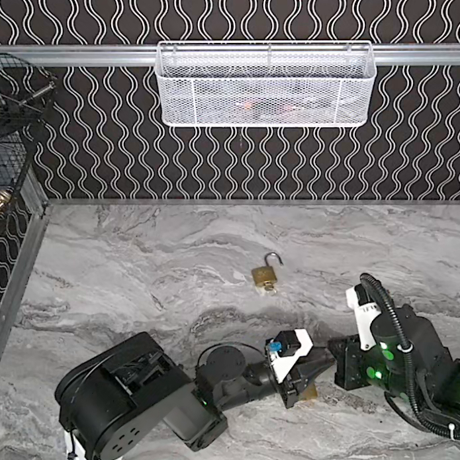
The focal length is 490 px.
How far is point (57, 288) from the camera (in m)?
1.07
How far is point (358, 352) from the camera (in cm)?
67.6
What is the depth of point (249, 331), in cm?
100.8
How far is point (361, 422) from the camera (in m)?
0.89
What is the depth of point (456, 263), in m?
1.12
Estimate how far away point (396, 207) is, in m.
1.23
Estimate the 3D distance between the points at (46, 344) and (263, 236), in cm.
52.3
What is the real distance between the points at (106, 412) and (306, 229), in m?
0.77
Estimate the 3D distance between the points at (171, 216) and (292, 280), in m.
0.35
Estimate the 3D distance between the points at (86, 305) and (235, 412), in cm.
39.7
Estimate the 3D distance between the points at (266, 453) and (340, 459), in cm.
12.8
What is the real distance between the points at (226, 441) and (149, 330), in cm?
27.3
